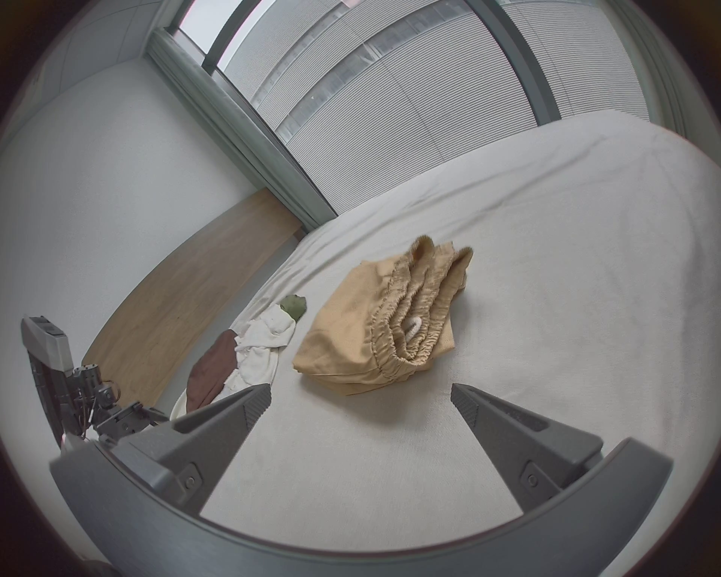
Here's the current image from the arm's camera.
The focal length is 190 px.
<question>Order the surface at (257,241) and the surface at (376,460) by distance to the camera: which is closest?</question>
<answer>surface at (376,460)</answer>
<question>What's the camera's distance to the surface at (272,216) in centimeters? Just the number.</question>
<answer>120</answer>
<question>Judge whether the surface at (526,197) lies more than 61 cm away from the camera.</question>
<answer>no</answer>
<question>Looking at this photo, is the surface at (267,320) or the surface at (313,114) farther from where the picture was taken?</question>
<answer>surface at (313,114)</answer>
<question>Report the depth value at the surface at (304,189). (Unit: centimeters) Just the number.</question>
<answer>115</answer>
